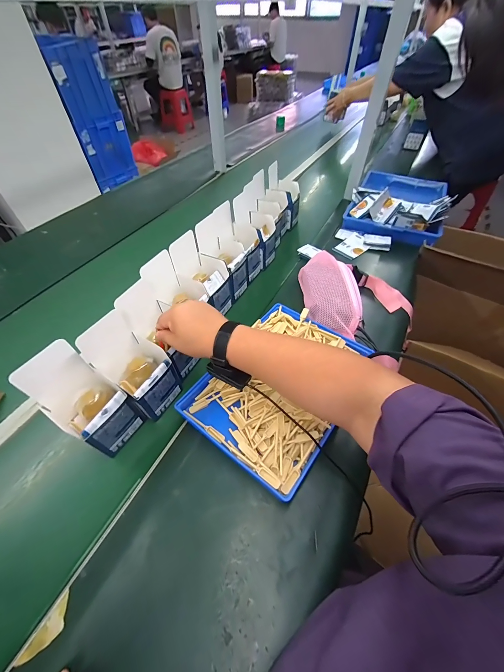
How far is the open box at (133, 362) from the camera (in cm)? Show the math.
Edges: (91, 326), (175, 400)
Actual size ≈ 19.0 cm
Size in the image = √((175 − 91)² + (400 − 326)²) = 112 px
Focal length ≈ 270 px
Distance = focal length × actual size / size in the image = 270 × 19.0 / 112 = 45.8 cm
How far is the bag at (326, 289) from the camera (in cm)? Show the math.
Edges: (323, 250), (345, 337)
Actual size ≈ 21.3 cm
Size in the image = √((345 − 323)² + (337 − 250)²) = 90 px
Distance = focal length × actual size / size in the image = 270 × 21.3 / 90 = 63.9 cm
